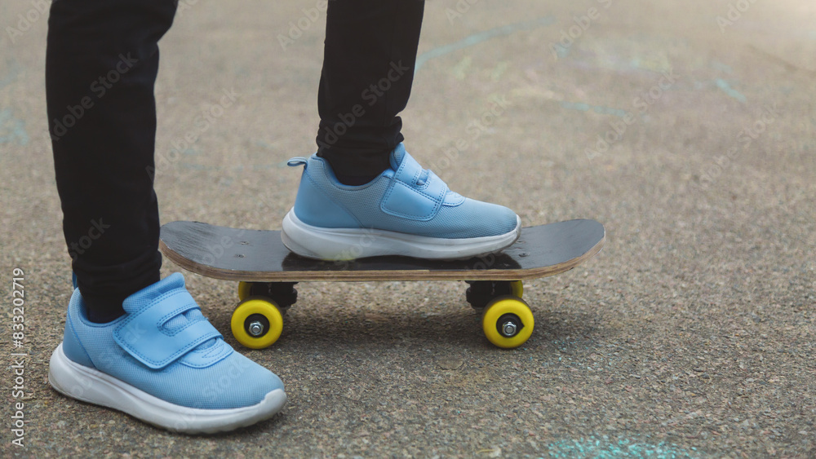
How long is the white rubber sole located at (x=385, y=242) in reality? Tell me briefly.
Approximately 0.229 metres.
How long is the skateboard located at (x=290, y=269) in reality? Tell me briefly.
Approximately 0.427 metres.
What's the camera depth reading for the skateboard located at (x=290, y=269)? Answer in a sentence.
I'd estimate 1.101 metres.
